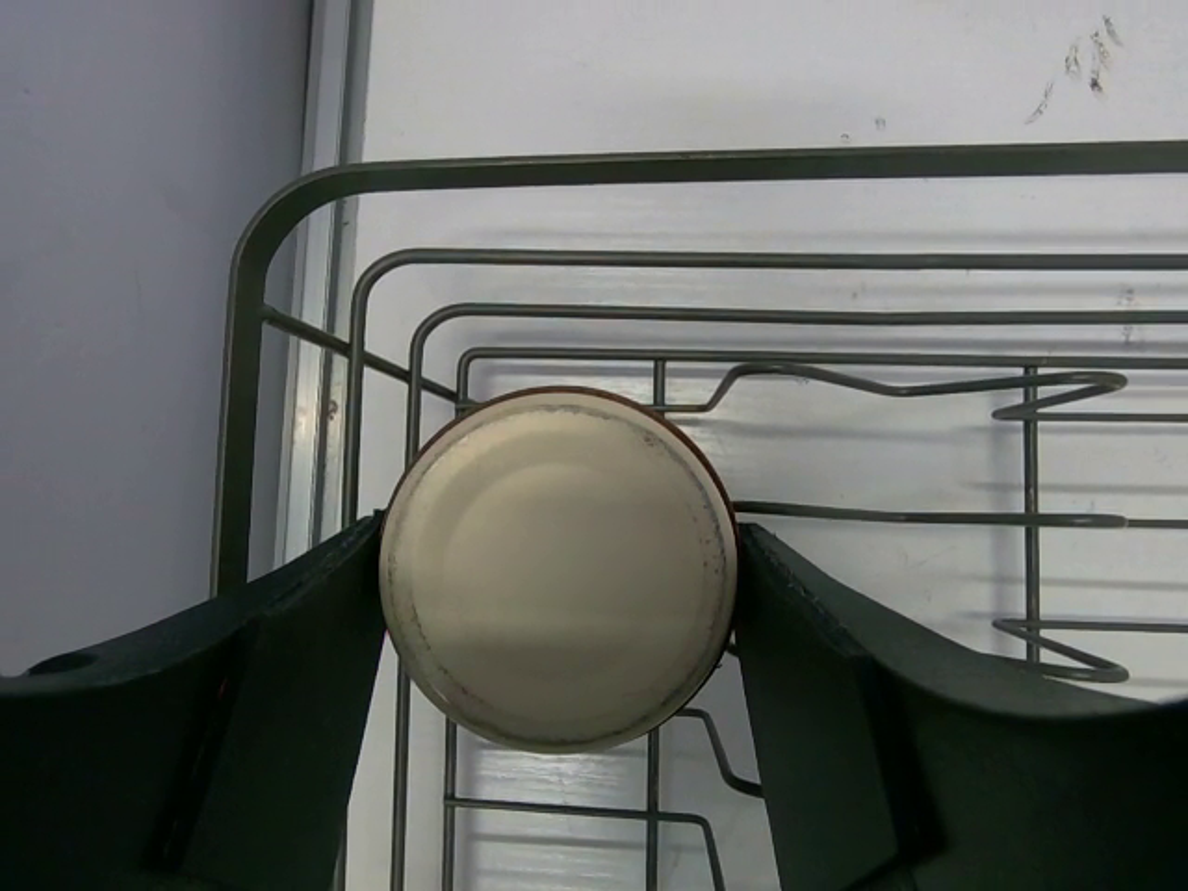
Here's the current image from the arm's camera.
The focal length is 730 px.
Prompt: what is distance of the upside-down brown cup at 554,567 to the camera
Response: 118 mm

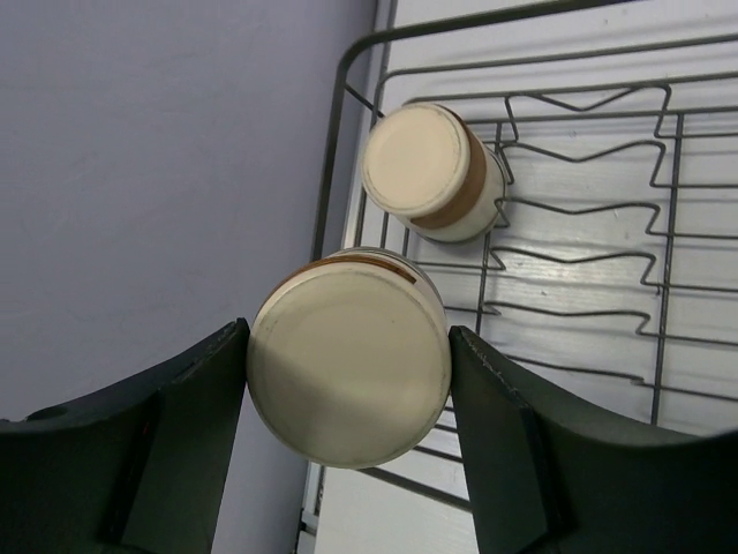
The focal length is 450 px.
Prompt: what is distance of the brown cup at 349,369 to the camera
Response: 130 mm

